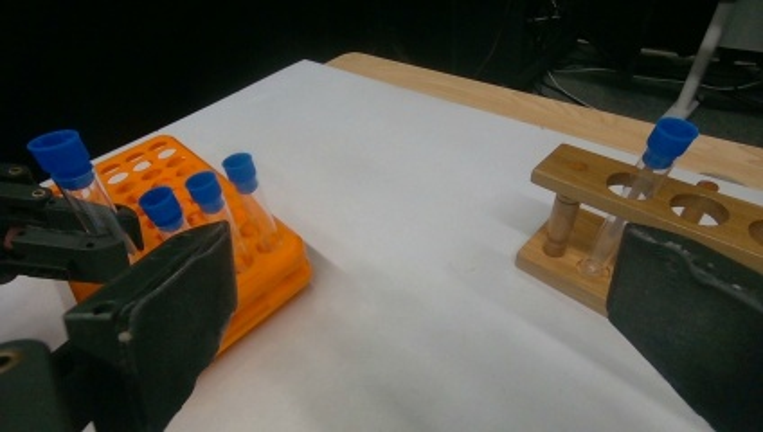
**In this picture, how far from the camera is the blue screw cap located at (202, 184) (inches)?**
approximately 7.9 in

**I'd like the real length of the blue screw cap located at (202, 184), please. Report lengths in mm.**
approximately 22 mm

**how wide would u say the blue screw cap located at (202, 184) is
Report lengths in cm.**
approximately 1.4 cm

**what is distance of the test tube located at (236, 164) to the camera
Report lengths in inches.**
approximately 8.4 in

